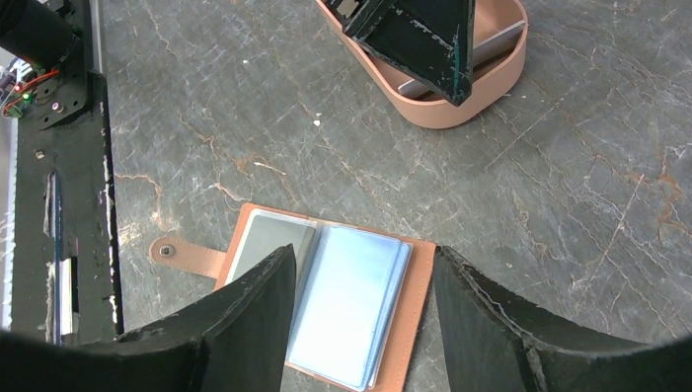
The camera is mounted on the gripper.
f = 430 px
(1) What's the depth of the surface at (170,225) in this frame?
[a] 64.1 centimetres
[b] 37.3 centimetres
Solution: [b] 37.3 centimetres
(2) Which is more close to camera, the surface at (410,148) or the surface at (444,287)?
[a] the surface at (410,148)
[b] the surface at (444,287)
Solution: [b] the surface at (444,287)
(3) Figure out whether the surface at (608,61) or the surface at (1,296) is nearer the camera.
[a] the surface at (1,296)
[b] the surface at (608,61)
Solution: [b] the surface at (608,61)
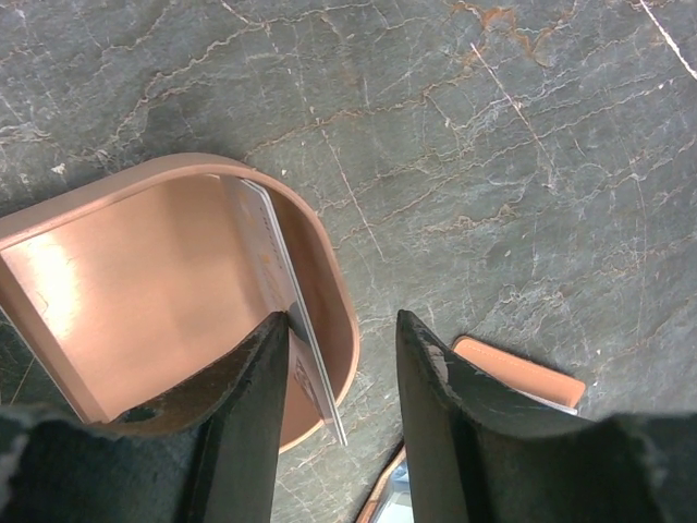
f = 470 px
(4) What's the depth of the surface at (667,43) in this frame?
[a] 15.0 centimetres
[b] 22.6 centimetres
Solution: [b] 22.6 centimetres
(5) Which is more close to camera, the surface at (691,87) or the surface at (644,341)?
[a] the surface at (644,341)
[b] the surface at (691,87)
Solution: [b] the surface at (691,87)
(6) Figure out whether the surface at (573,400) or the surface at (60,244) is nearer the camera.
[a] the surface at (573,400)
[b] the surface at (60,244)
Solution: [b] the surface at (60,244)
